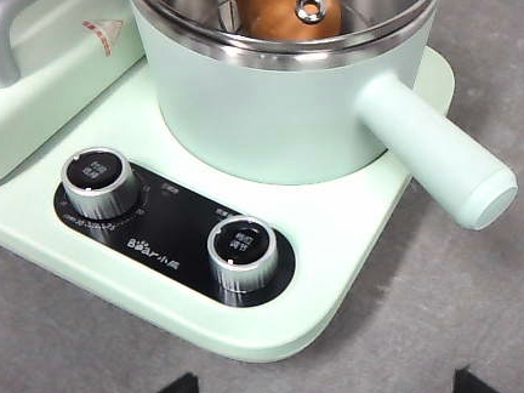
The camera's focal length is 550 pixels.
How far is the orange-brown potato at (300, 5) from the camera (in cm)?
30.1
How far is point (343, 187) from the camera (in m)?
0.311
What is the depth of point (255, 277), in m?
0.261
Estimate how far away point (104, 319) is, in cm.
31.5
